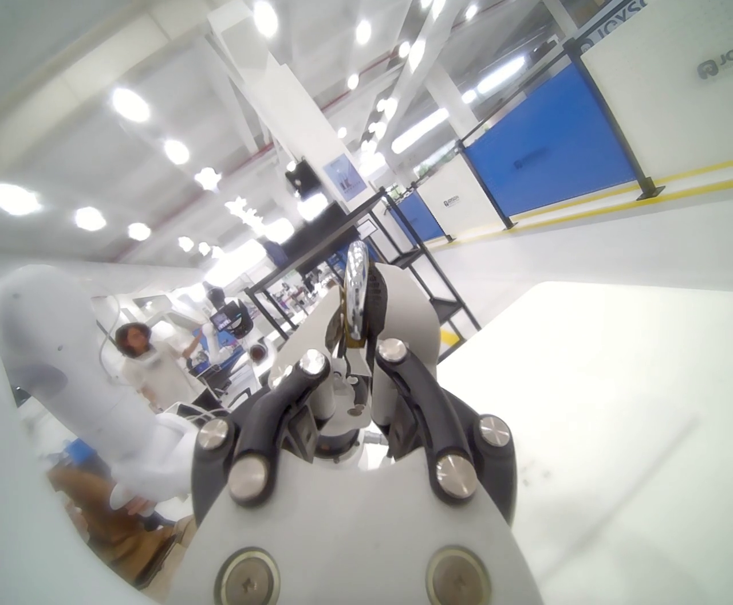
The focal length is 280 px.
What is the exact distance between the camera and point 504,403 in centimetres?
45.2

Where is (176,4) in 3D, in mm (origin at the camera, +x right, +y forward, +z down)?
(-1472, 1975, -2319)

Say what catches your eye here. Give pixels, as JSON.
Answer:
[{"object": "lock", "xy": [357, 298]}]

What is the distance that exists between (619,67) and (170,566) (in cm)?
304.2

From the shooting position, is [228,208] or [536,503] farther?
[228,208]

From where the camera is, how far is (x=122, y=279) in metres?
4.681

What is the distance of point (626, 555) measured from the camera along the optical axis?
0.690 ft

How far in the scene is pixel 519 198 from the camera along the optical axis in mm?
2828

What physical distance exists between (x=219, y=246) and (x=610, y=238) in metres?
5.861

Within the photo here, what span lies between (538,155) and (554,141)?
0.641ft

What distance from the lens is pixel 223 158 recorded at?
414.9 cm

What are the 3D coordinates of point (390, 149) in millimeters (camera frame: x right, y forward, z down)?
(642, 5768, -3036)

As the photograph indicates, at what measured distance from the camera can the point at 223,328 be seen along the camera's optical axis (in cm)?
251.3

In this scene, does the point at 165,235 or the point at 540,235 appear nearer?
the point at 540,235

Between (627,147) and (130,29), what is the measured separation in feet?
12.627

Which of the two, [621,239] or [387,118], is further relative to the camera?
[387,118]

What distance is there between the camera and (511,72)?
472.3cm

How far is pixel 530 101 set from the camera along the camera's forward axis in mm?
2085
